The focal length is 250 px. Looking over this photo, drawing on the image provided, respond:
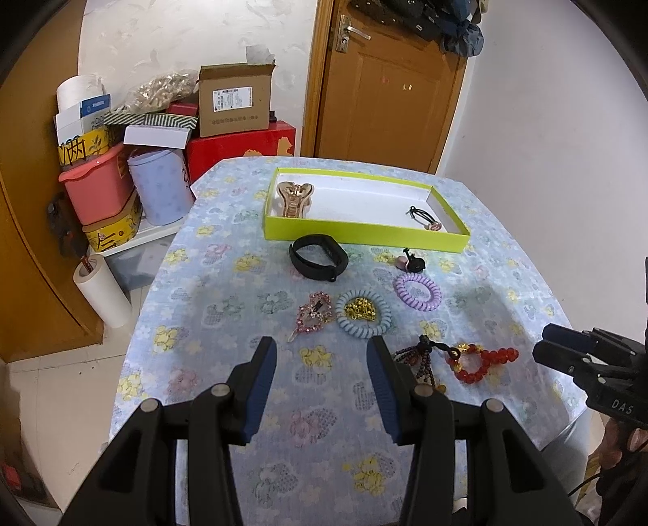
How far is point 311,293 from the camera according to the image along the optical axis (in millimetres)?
243

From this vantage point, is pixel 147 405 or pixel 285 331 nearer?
pixel 147 405

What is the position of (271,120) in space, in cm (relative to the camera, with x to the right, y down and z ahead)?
(-19.5, -63.0, 84.1)

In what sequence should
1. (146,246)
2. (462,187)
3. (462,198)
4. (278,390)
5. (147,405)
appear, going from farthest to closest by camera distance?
(146,246)
(462,187)
(462,198)
(278,390)
(147,405)

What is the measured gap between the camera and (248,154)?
0.781 m

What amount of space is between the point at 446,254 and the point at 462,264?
2.8cm

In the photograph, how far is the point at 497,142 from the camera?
3.177 ft

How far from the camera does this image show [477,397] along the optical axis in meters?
0.177

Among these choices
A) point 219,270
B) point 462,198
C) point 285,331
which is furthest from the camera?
point 462,198

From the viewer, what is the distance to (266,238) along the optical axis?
289mm

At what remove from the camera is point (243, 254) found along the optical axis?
269 millimetres

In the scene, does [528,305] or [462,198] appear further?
[462,198]

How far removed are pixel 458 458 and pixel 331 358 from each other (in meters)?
0.141

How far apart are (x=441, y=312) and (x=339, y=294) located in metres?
0.112

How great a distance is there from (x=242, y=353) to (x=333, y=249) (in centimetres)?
14.4

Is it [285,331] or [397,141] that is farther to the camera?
[397,141]

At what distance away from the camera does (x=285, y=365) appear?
188mm

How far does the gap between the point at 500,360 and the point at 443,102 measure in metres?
1.450

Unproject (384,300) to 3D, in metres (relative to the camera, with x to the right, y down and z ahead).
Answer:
(0.065, 0.022, 0.246)

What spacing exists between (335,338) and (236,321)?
8.9 centimetres

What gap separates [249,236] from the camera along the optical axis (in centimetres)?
29.4

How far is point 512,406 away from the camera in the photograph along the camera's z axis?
0.167m

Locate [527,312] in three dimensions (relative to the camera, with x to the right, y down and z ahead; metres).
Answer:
(0.290, 0.048, 0.256)
